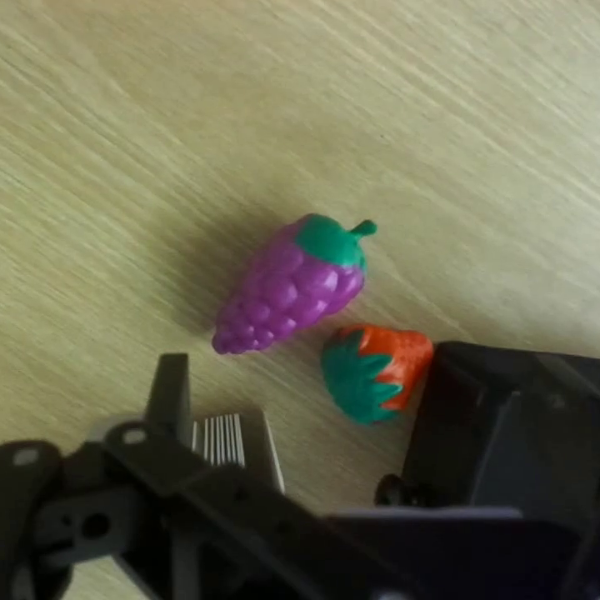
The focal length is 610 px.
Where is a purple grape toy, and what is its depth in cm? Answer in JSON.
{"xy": [306, 273], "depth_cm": 23.8}
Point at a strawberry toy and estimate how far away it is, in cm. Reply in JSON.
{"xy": [376, 357], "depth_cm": 25.0}
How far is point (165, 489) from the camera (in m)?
0.096
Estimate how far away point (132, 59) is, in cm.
25.9
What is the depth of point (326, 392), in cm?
29.6
